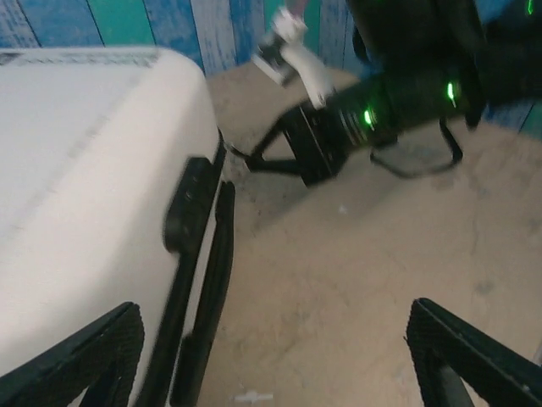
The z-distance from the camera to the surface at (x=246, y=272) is 36.7cm.
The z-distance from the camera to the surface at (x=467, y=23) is 19.8cm.
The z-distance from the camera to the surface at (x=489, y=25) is 21.4cm.
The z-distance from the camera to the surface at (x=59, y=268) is 13.7cm.
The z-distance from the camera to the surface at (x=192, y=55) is 70.9cm.
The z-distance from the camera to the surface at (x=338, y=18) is 75.0cm.
